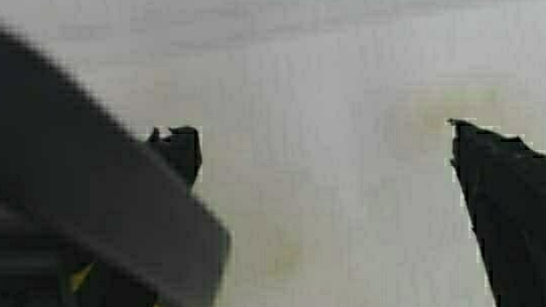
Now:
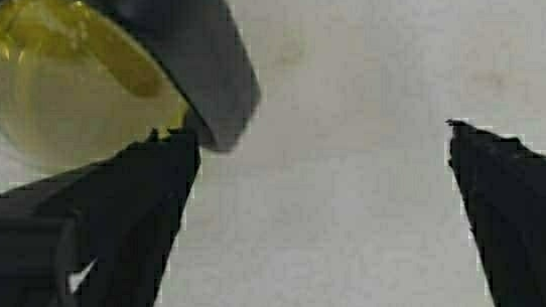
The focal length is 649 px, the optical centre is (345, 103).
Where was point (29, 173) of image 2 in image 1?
out of view
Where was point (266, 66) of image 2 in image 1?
[262, 276]
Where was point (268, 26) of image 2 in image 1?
[267, 225]
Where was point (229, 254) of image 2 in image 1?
out of view
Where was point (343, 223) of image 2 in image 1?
out of view
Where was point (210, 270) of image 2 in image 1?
out of view
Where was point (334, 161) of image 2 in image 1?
out of view
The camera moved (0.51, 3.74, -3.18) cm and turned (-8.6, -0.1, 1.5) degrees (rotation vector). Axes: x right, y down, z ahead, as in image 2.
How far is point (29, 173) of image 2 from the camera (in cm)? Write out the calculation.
Match in image 1: out of view, so can't triangulate
Estimated depth ~ 23.4 cm
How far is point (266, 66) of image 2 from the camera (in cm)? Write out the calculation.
Match in image 1: (262, 276)
Lens distortion: small
With the camera's turn undone = (262, 276) rotated by (8.6, 0.1, -1.5) degrees = (269, 177)
Parallax in y = 177 - 66 = 111 px
Pixels from centre = 177 - 103 = 74 px
Depth = (focal length * move down - pixels from centre * move ahead) / parallax = (649 * 3.74 - 74 * (-3.18)) / 111 = (2427.26 - (-235.32)) / 111 = 2662.58 / 111 = 24.0 cm
